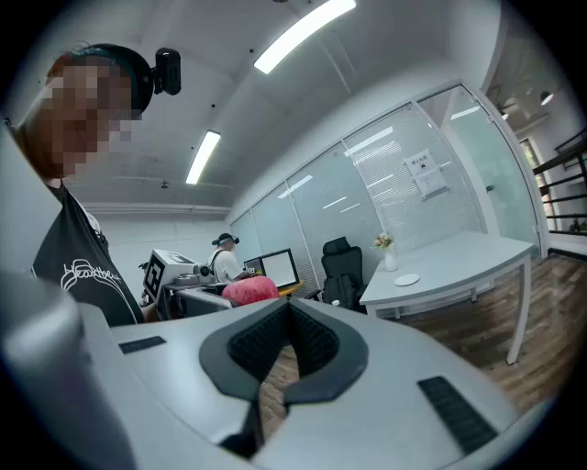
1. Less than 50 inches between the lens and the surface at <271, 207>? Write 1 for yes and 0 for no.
0
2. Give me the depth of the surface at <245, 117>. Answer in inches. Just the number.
80.4
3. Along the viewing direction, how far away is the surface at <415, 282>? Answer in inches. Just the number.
24.0
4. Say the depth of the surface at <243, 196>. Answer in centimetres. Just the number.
318.2
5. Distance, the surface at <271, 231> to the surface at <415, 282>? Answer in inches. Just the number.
91.9
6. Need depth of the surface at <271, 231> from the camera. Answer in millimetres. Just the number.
2639
